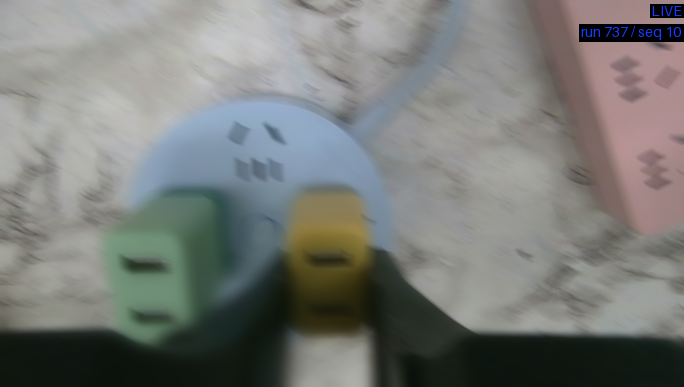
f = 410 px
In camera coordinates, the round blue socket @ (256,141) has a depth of 156 mm.
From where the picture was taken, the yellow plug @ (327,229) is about 123 mm away.
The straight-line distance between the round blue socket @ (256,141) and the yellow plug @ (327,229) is 53 mm.
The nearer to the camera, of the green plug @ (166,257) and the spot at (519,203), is the green plug @ (166,257).
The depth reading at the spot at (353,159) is 160 mm.
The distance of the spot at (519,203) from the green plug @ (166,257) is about 161 mm.
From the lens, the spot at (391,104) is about 178 mm away.
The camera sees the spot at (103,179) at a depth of 188 mm.
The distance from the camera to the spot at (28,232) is 194 mm.
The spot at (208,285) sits 138 mm from the camera.
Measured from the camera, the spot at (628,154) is 166 mm away.
